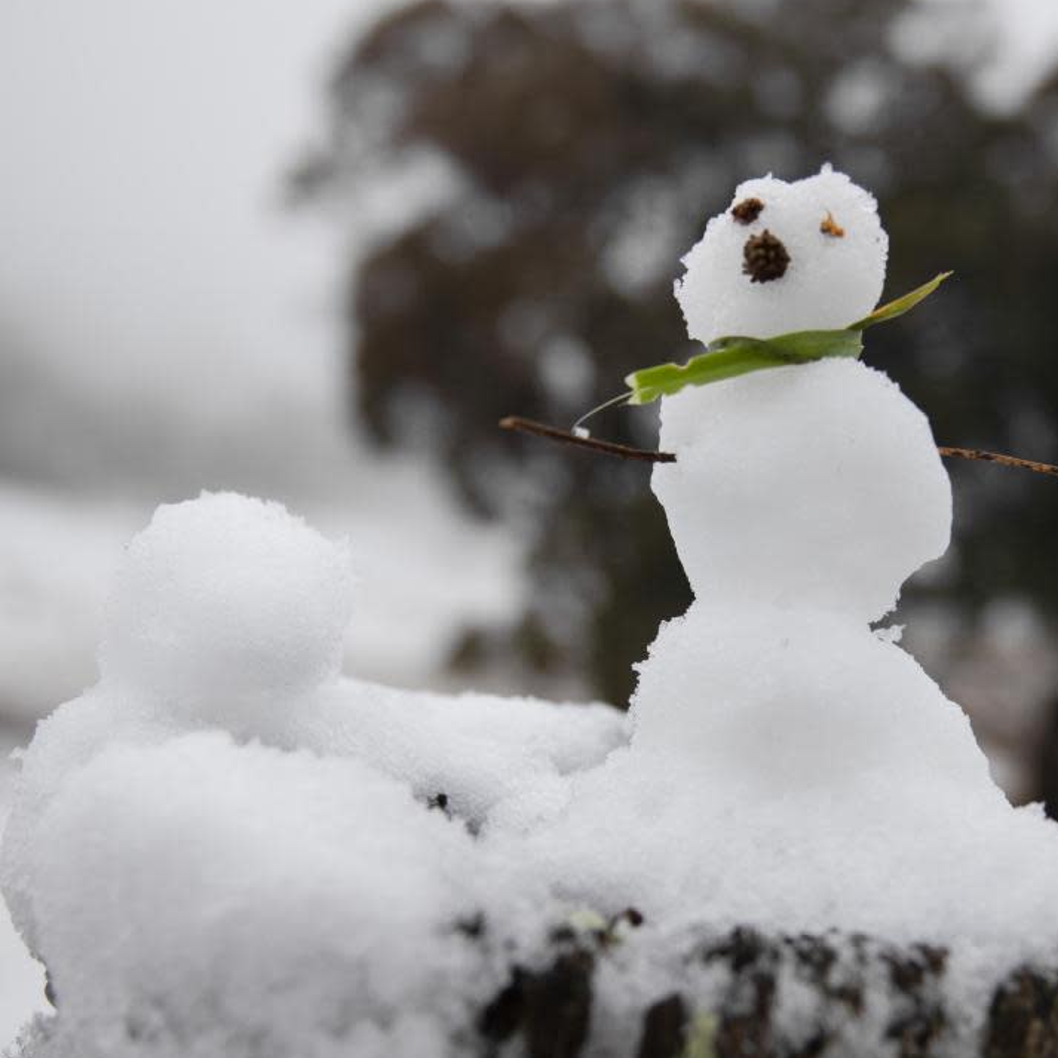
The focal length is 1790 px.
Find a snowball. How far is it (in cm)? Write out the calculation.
Pixel: (803, 487)
Opposite edges: (655, 466), (948, 508)
Size in pixels = sqrt((948 - 655)^2 + (508 - 466)^2) = 296 px
True size: about 7.1 cm
Distance = focal length * true size / size in pixels = 1790 * 7.1 / 296 = 42.9 cm
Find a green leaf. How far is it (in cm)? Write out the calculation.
Pixel: (769, 352)
Opposite edges: (632, 391), (950, 275)
Size in pixels = sqrt((950 - 632)^2 + (391 - 275)^2) = 338 px
True size: about 8.0 cm
Distance = focal length * true size / size in pixels = 1790 * 8.0 / 338 = 42.4 cm
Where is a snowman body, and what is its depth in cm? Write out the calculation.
Pixel: (797, 527)
Opposite edges: (775, 180), (828, 803)
Size in pixels = sqrt((828 - 775)^2 + (803 - 180)^2) = 625 px
True size: about 14.8 cm
Distance = focal length * true size / size in pixels = 1790 * 14.8 / 625 = 42.4 cm
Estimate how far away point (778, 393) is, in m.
0.428
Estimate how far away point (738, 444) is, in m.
0.424
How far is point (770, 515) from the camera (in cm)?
42.2
